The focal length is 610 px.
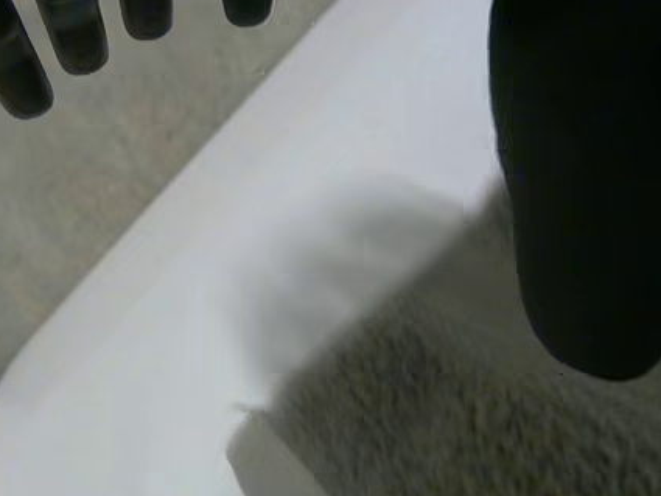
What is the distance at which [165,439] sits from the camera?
270 millimetres

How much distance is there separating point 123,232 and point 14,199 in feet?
0.32

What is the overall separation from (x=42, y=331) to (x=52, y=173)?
144 mm

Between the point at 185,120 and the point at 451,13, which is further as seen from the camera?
the point at 185,120

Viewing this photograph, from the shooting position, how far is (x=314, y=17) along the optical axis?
0.54 m

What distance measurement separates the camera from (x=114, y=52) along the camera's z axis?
1.609 feet

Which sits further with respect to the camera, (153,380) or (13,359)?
(13,359)

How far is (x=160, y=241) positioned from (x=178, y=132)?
0.12 metres

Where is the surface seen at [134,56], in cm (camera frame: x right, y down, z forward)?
(-16.4, -16.0, 49.7)

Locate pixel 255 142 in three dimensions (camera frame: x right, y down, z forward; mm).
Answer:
(-56, -78, 449)

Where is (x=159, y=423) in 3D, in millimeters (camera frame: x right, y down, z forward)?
(-82, 84, 283)

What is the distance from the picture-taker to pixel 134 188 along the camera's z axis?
53.2 centimetres

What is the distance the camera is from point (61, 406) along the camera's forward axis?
38.4 centimetres

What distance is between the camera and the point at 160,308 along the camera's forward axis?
372mm

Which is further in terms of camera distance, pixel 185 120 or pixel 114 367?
pixel 185 120

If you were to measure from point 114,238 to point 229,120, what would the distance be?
0.490ft

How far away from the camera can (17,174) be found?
493 mm

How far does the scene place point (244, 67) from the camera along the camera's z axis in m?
0.53

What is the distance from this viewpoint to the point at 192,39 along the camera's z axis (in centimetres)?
51.0

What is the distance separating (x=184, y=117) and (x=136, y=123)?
0.04 metres

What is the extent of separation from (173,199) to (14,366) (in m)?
0.21
